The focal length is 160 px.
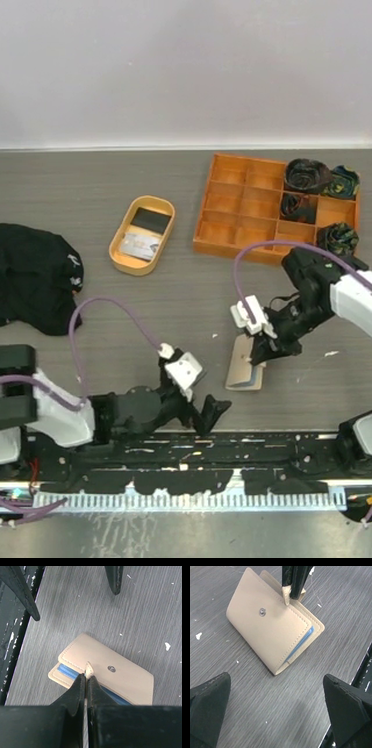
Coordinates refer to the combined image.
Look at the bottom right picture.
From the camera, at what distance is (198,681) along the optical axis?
17.9cm

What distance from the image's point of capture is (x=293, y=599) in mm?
158

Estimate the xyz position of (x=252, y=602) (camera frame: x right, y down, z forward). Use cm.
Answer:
(-3.1, -6.0, 17.9)

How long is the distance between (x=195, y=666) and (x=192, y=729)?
0.395ft

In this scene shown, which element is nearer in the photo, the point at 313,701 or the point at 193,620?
the point at 313,701

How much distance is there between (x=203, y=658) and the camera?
0.194m

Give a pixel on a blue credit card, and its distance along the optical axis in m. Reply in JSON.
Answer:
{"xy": [300, 643], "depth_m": 0.169}

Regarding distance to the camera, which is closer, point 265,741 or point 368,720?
point 368,720

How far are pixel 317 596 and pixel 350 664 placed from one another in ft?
0.415

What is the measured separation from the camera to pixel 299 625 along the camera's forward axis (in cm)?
15.8

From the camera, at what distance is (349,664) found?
0.216 m

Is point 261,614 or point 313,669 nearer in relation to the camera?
point 261,614

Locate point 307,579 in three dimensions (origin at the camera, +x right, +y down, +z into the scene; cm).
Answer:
(4.7, -13.7, 29.1)

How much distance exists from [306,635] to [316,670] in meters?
0.061

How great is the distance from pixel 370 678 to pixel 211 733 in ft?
0.629

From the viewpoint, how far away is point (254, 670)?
0.195m

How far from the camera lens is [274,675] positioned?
19.5 centimetres

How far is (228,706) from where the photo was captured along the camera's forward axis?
0.561 feet
